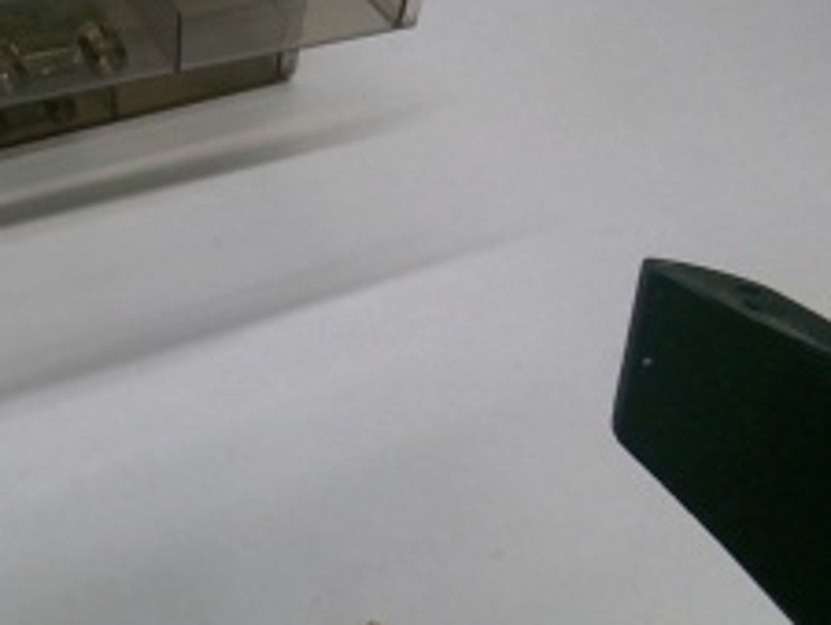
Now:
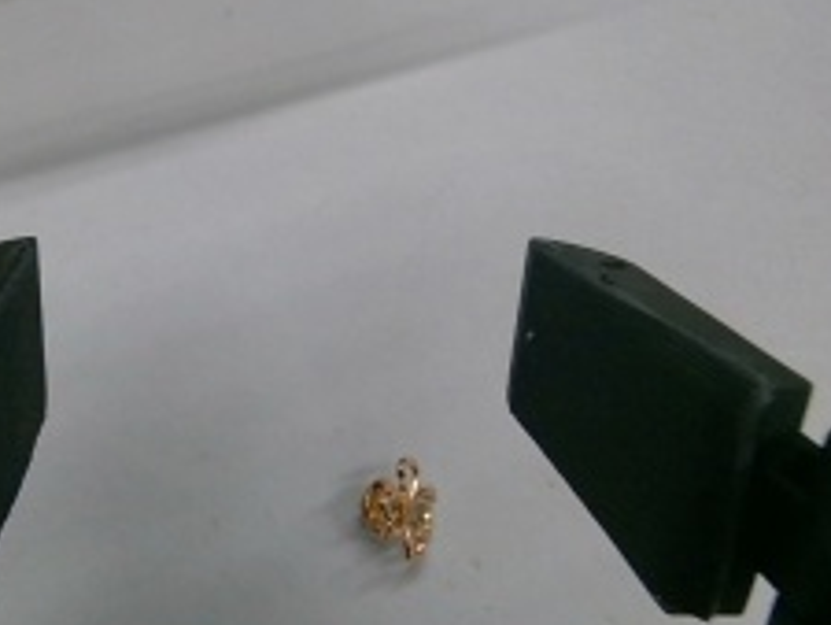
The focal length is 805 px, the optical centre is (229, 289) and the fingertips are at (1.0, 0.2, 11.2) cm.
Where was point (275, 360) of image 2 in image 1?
[262, 538]
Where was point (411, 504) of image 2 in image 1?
out of view
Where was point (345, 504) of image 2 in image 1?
out of view
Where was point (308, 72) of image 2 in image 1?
[283, 289]
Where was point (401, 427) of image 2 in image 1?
[371, 595]
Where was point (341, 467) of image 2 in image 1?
out of view
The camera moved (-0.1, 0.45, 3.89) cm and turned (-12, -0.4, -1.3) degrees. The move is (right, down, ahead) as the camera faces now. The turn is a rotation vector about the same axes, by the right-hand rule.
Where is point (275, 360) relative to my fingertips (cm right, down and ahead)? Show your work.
In image 1: (262, 538)
Lens distortion: small
Without the rotation = (262, 538) rotated by (12, 0.4, 1.3) degrees = (263, 363)
Shift in x = 263 - 275 = -12 px
Pixels from centre = 263 - 229 = 34 px
Depth = (focal length * move right - pixels from centre * move ahead) / shift = (805 * (-0.1) - 34 * 3.89) / (-12) = (-80.5 - 132.26) / (-12) = -212.76 / (-12) = 17.7 cm
Right of the camera = (x - centre x) * depth / focal length = (275 - 229) * 17.7 / 805 = 1.0 cm
Down from the camera = (y - centre y) * depth / focal length = (360 - 289) * 17.7 / 805 = 1.6 cm
From the fingertips = (right, down, depth) - fingertips = (1.0, 1.6, 17.7) - (1.0, 0.2, 11.2) = (0.0, 1.4, 6.5) cm
Would closing now pinch that exact spot? no
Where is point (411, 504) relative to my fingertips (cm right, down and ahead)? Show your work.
In image 1: out of view, so can't triangulate
Depth by eye ≈ 15.2 cm
Right of the camera = (x - centre x) * depth / focal length = (411 - 229) * 15.2 / 805 = 3.4 cm
Down from the camera = (y - centre y) * depth / focal length = (504 - 289) * 15.2 / 805 = 4.1 cm
From the fingertips = (right, down, depth) - fingertips = (3.4, 4.1, 15.2) - (1.0, 0.2, 11.2) = (2.4, 3.9, 4.0) cm
Would closing now pinch that exact spot? no
